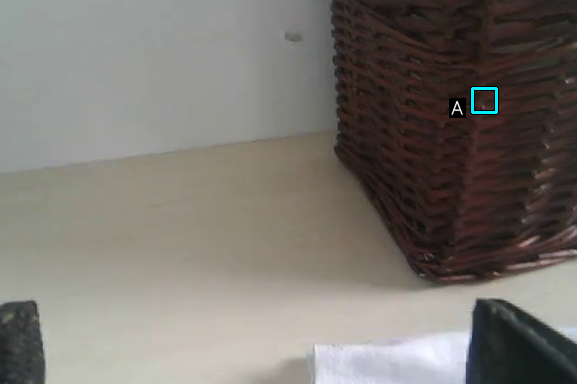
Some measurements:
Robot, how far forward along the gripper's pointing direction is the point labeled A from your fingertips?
Looks like 0.254 m.
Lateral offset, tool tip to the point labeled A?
0.144 m right, more or less.
